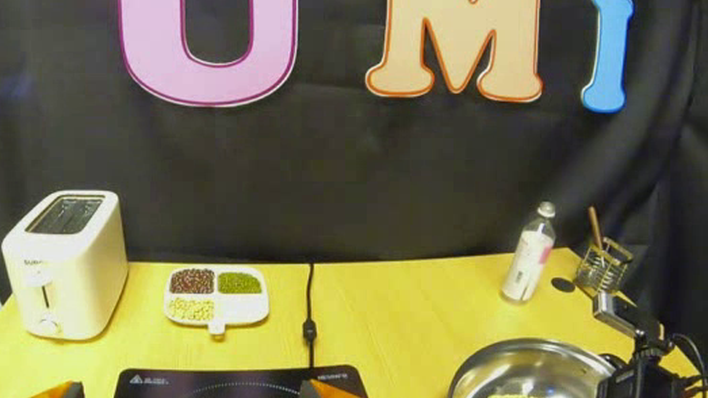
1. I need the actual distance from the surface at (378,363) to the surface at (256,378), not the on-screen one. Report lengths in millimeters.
181 mm
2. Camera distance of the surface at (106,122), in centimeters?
57.5 cm
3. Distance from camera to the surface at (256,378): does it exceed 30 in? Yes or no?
no
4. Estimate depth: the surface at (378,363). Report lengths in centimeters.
53.4 cm
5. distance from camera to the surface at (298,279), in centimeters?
70.2 cm
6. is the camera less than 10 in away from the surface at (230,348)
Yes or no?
no
